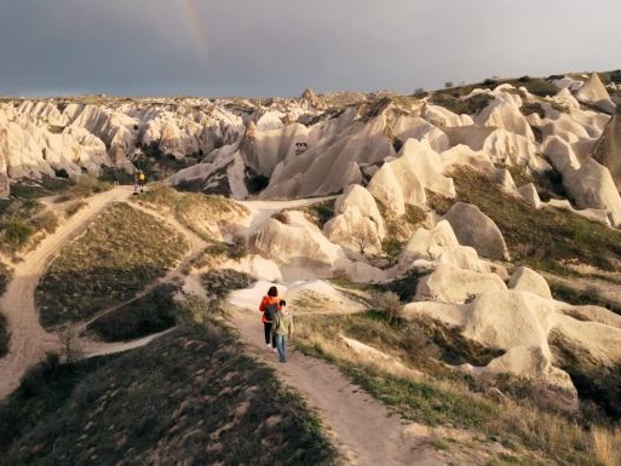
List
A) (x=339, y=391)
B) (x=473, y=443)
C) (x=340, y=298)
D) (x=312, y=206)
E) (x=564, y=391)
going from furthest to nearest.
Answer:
(x=312, y=206), (x=340, y=298), (x=564, y=391), (x=339, y=391), (x=473, y=443)

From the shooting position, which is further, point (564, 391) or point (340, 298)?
point (340, 298)

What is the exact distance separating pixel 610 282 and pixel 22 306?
4524 centimetres

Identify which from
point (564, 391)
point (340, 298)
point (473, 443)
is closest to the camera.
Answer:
point (473, 443)

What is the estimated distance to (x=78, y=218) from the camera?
37621mm

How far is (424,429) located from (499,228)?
41.8 metres

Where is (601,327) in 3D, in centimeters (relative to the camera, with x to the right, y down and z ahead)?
(1496, 487, 2583)

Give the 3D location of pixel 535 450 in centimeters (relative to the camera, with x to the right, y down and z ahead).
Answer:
(458, 445, 1014)

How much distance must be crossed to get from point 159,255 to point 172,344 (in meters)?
17.9

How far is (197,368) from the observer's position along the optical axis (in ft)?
50.7

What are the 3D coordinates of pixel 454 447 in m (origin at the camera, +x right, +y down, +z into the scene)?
(2.80, 4.17, 9.60)

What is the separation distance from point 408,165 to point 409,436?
42.7 m

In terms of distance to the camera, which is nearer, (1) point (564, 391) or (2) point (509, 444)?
(2) point (509, 444)

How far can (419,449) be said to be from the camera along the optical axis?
30.9 ft

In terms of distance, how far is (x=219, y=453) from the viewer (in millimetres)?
10606

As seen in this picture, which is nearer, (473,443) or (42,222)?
(473,443)

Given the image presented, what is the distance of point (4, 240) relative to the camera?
33502mm

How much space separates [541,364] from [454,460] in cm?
1463

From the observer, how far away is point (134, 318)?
96.3 feet

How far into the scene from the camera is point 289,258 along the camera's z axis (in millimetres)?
37966

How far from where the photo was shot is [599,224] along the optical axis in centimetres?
5000

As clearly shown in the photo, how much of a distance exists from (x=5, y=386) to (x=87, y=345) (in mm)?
4597

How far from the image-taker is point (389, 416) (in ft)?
35.4
